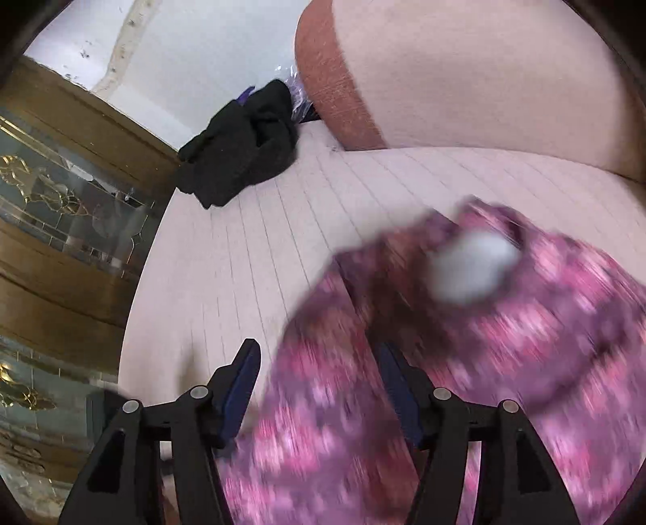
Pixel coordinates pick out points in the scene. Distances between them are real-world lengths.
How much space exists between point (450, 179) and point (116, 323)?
3.762 ft

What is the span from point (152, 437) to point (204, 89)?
91.4cm

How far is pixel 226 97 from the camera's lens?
605 mm

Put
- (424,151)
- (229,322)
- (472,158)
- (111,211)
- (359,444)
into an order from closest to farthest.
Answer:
(359,444) → (472,158) → (424,151) → (229,322) → (111,211)

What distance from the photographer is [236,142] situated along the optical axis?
1.113 feet

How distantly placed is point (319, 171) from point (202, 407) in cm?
35.4

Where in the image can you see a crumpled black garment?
(242,145)

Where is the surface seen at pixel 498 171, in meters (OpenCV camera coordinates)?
(0.199, -0.118, 0.204)

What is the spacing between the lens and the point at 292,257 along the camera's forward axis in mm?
312

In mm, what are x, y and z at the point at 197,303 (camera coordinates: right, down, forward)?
(-208, 43, 386)

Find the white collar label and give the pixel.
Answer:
(472,267)

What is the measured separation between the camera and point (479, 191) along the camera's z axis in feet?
0.724

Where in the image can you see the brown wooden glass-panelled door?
(61, 226)

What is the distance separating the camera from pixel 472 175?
0.753 ft

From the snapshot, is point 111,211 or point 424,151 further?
point 111,211

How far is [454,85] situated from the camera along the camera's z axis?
162 millimetres

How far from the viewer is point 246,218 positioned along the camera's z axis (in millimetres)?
395

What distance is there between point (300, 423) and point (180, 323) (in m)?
0.305

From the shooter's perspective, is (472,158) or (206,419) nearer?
(206,419)

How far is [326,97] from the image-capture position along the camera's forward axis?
10.65 inches
